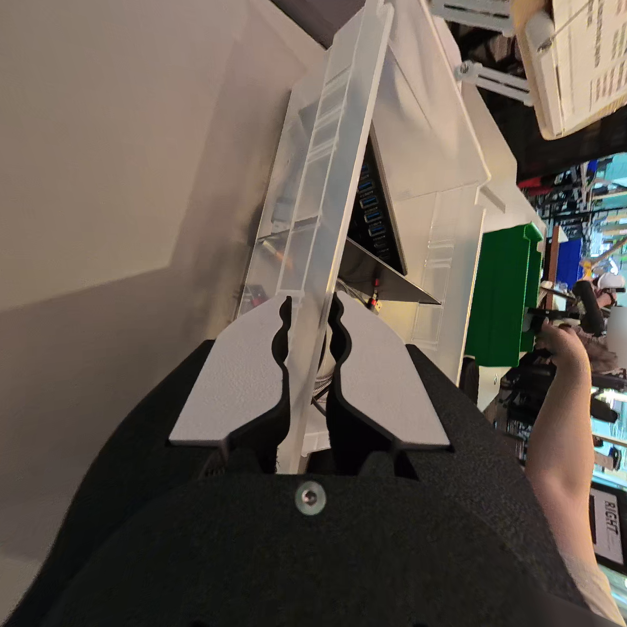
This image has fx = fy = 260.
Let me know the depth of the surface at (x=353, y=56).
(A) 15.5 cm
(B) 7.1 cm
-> A
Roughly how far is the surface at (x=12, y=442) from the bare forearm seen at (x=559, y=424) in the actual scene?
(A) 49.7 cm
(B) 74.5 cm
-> B
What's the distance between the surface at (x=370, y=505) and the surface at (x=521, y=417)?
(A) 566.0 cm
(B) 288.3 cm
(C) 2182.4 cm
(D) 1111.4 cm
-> A
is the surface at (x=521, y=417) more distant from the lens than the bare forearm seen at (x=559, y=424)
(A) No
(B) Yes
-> B
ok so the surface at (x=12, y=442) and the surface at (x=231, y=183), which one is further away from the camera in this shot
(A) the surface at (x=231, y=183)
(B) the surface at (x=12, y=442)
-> A
